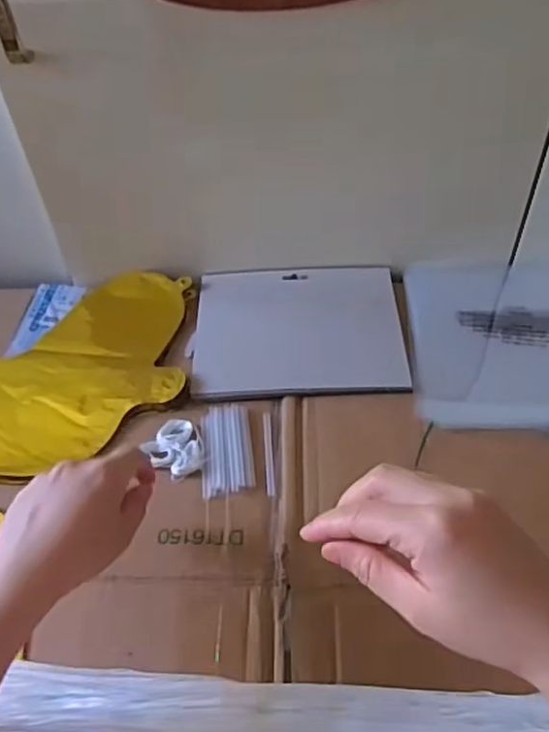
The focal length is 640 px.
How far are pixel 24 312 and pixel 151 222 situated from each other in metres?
0.161

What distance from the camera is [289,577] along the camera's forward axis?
444 millimetres

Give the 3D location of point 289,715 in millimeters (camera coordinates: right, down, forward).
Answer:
(9, 215, 377)

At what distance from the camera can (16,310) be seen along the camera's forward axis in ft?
2.170

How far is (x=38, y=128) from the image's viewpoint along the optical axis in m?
0.600

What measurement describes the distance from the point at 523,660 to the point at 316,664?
0.608ft

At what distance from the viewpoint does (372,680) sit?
395mm

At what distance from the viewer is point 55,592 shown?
1.093 ft

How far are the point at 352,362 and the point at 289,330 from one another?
0.073 metres

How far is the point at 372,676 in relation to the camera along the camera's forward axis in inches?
15.61

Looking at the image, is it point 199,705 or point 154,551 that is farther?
point 154,551

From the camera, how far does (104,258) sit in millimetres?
680

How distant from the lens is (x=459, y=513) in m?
0.261

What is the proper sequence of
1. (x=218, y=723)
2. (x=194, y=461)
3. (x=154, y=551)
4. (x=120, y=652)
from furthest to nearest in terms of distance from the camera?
(x=194, y=461) > (x=154, y=551) > (x=120, y=652) > (x=218, y=723)

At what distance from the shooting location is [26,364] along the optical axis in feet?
1.949

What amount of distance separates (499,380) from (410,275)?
6.62 inches

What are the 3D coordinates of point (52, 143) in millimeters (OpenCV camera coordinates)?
(-208, -206, 614)

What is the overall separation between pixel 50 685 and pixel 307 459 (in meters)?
0.243

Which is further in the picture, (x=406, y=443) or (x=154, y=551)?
(x=406, y=443)

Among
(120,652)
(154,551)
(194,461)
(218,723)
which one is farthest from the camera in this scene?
(194,461)

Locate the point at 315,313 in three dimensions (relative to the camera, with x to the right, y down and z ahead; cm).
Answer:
(4.1, -5.0, 63.5)

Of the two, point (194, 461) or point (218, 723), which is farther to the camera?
point (194, 461)

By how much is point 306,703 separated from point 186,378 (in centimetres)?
28.2
